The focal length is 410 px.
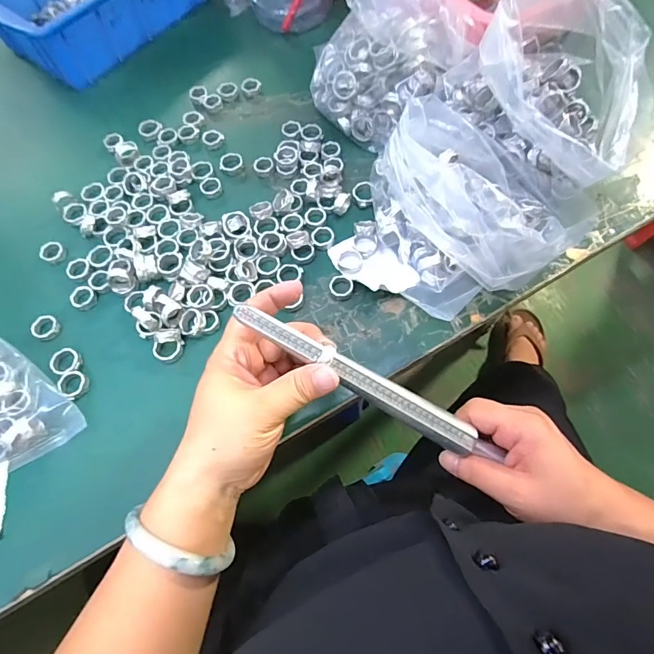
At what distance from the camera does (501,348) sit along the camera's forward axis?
1.03m

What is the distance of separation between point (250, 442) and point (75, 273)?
0.26 meters

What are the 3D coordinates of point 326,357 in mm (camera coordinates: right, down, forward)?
(-1, 19, 251)

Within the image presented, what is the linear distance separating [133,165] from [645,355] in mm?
1210

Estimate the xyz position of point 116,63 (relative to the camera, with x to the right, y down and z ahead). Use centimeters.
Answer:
(-25.0, -31.3, 49.3)

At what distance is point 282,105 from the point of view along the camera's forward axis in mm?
454

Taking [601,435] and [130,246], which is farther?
[601,435]

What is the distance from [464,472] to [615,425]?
96.1cm

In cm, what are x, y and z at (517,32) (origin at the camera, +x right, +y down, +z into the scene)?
(13.7, -21.3, 30.0)

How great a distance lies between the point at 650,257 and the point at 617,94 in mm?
1020

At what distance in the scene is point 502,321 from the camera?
41.89 inches

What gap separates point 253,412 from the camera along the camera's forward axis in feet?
0.78

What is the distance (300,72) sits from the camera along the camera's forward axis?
479mm

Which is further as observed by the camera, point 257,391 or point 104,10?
point 104,10

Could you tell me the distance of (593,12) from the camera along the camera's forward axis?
0.31 metres

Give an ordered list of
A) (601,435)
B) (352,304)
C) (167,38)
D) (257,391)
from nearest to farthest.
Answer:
(257,391) → (352,304) → (167,38) → (601,435)

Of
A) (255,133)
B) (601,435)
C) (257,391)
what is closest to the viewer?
(257,391)

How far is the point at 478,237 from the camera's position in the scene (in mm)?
291

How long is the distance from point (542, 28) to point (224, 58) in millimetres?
353

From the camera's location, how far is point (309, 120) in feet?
1.46

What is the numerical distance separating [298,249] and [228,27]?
13.90 inches

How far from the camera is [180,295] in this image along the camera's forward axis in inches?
13.74

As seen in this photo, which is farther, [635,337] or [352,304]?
[635,337]
